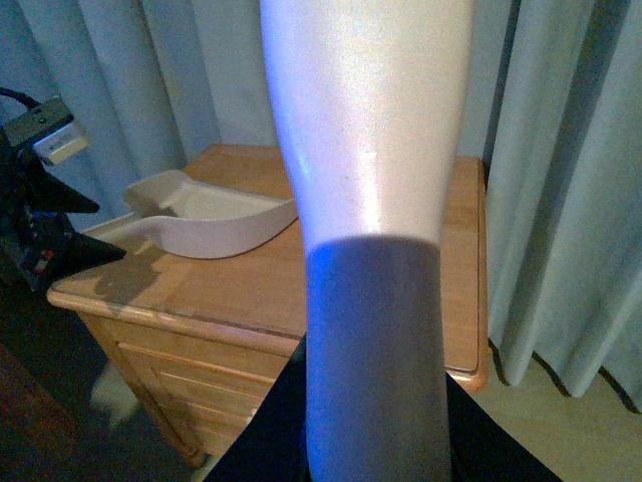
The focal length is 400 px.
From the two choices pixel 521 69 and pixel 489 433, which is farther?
pixel 521 69

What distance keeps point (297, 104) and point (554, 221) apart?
0.65m

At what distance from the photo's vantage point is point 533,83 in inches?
20.53

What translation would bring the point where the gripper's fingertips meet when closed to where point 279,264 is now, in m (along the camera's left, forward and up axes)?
(0.057, 0.372, 0.000)

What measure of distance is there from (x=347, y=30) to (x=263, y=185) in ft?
1.88

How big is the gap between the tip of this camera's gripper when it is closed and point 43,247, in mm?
304

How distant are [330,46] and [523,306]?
76.5 centimetres

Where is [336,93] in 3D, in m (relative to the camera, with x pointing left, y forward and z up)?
(-0.003, 0.068, 0.026)

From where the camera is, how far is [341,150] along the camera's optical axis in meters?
0.07

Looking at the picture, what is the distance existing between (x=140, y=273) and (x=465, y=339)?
1.224ft

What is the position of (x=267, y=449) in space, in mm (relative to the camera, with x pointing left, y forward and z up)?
(8, 61, -31)

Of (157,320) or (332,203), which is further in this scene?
(157,320)

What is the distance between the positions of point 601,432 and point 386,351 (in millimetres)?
935

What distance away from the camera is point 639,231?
59.1 cm

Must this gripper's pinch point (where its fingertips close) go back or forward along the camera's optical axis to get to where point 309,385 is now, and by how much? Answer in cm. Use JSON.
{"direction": "back", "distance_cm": 3.3}

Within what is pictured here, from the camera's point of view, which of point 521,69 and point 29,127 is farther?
point 521,69

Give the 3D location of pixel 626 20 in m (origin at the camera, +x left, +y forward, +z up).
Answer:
(-0.341, 0.444, 0.251)

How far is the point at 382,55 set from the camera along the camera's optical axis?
6.7 cm

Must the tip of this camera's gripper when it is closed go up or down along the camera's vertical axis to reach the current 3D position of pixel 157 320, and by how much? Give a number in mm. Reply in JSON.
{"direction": "down", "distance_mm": 58}

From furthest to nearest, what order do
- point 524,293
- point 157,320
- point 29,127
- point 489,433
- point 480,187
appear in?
1. point 524,293
2. point 480,187
3. point 157,320
4. point 29,127
5. point 489,433

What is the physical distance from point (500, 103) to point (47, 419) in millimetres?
971

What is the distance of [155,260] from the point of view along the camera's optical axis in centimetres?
49.8

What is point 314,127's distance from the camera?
0.07 meters

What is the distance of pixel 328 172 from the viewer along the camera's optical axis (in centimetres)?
6.9

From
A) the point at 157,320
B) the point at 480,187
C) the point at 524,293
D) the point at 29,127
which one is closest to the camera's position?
the point at 29,127

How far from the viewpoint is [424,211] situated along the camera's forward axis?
0.07m

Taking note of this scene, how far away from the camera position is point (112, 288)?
46.5 centimetres
